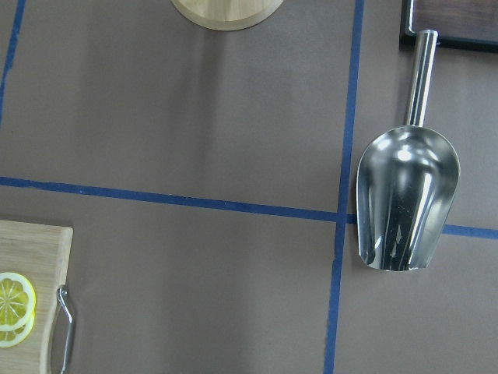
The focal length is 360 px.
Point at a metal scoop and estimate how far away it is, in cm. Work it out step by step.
Location: (408, 169)
Endpoints: (372, 141), (458, 164)
Apparent span = √((458 − 372)² + (164 − 141)²) = 89 px
Real span ≈ 8.4 cm
Distance from the camera = focal length × real span ÷ apparent span = 360 × 8.4 ÷ 89 = 34.0 cm
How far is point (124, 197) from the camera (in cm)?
39.9
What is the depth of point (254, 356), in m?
0.376
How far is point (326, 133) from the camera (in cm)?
39.8
